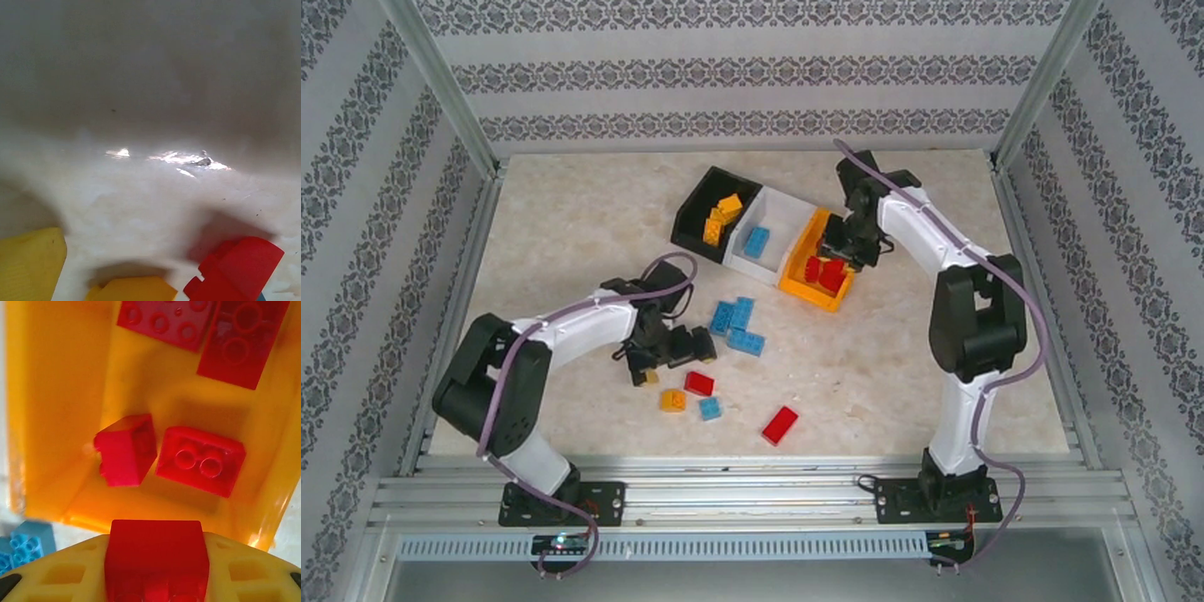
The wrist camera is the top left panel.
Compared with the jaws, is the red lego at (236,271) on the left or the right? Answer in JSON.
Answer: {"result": "right"}
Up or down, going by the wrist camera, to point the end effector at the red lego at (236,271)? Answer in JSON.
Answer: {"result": "down"}
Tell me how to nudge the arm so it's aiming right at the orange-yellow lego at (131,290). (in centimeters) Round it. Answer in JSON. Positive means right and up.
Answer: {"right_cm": -3, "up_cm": -4}
